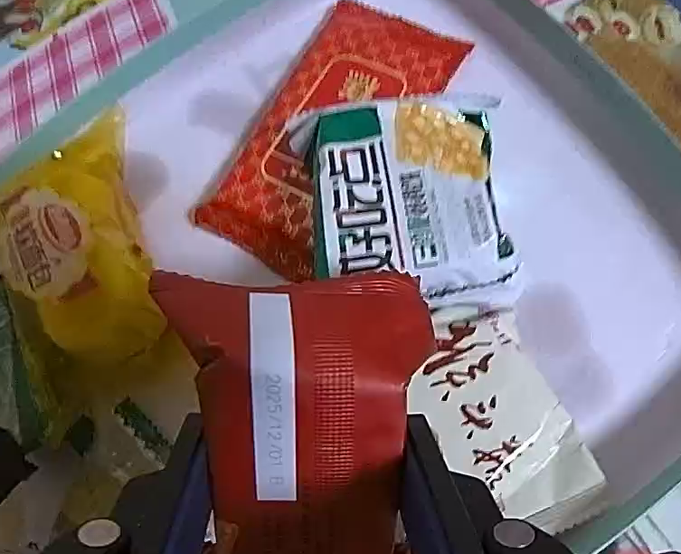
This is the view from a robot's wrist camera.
Operator: Compute the depth of point (588,436) in camera coordinates. Use cm.
Robot: 16.5cm
Operator: Camera-to-point (228,353) range? Use cm.
Robot: 9.8cm
Operator: I'd like to know the distance between point (289,192) and point (627,43). Use cm.
Robot: 15.8cm
Operator: From the camera, how far is point (618,279)? Use cm.
Robot: 17.7cm
Operator: So how far away from us is point (627,43) in this picture? Use cm.
Robot: 20.0cm
Operator: What's the camera depth reading for point (289,192)? Use cm.
Robot: 19.0cm
